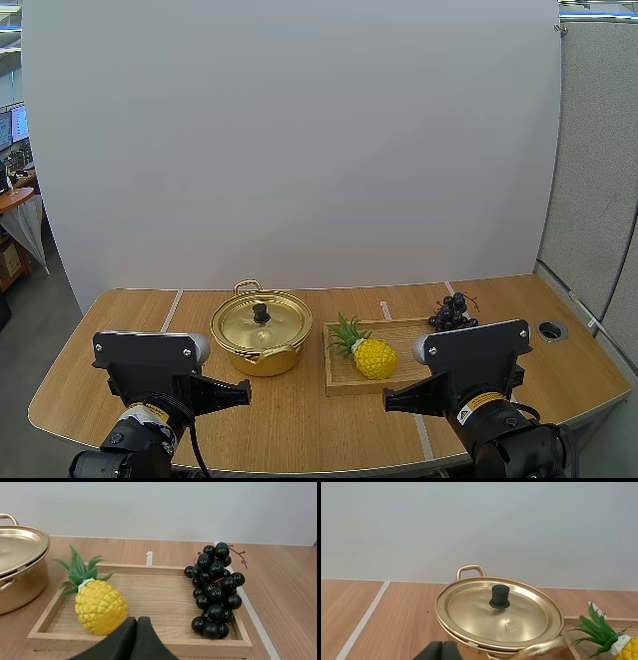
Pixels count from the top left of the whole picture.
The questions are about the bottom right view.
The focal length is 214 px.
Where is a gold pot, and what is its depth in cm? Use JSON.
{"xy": [501, 631], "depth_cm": 24.8}
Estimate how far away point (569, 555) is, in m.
0.47
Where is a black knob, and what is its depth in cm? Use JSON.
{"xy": [500, 596], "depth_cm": 27.6}
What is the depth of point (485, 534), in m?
0.44
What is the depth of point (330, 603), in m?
0.40
